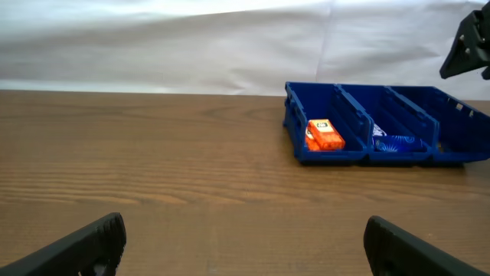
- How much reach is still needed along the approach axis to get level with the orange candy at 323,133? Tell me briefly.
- About 11.2 inches, forward only.
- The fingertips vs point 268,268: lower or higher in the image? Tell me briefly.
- The fingertips are higher in the image.
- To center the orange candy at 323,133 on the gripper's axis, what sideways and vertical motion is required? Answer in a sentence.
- You'd move 4.4 inches right and 3.6 inches down.
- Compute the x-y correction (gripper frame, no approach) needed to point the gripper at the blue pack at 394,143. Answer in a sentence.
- Move the gripper 8.5 inches right and 3.9 inches down.
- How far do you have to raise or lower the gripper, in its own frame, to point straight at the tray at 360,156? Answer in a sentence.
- For the arm to point straight at the tray at 360,156, its up/down shift in gripper coordinates is 4.5 inches down.
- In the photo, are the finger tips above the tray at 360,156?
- No.
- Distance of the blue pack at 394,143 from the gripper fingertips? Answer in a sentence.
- Distance is 14.2 inches.
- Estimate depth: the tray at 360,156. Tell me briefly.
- Approximately 14.5 inches.
